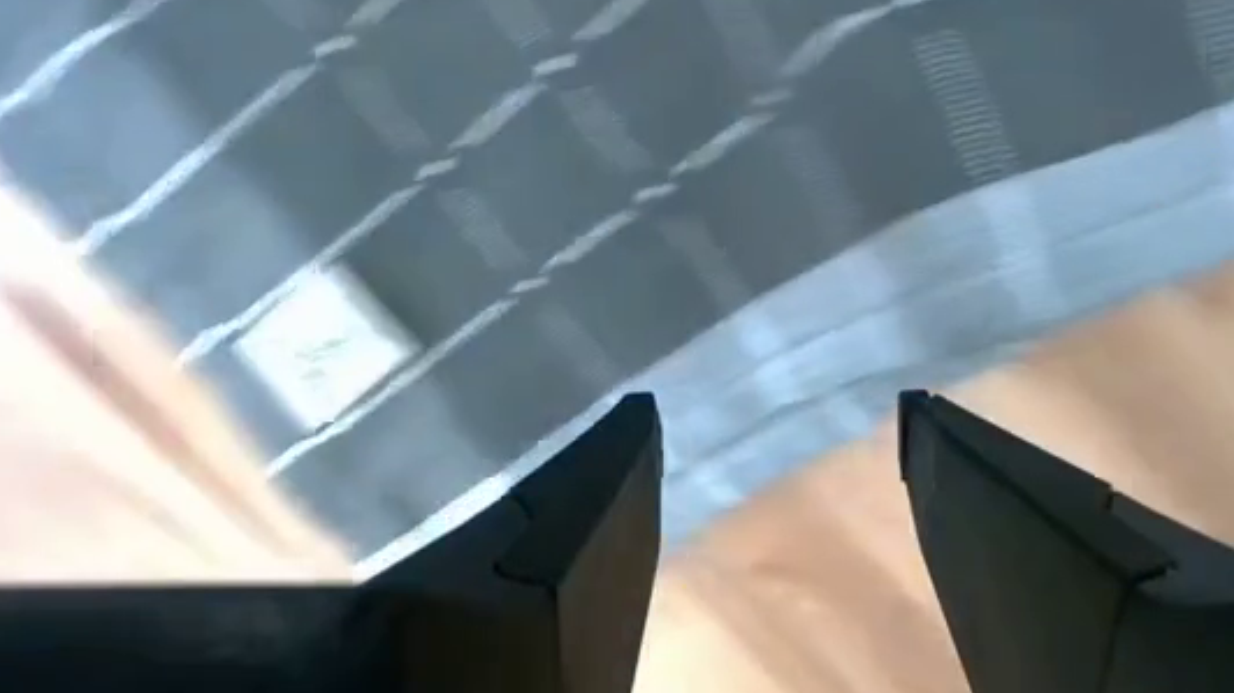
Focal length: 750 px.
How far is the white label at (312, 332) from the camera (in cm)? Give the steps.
True size ≈ 2.8 cm
Opposite edges: (284, 300), (364, 392)
Apparent size = √((364 − 284)² + (392 − 300)²) = 122 px
Distance from the camera = focal length × true size ÷ apparent size = 750 × 2.8 ÷ 122 = 17.2 cm
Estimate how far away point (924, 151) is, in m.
0.142
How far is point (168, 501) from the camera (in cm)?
20.0
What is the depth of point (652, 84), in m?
0.145
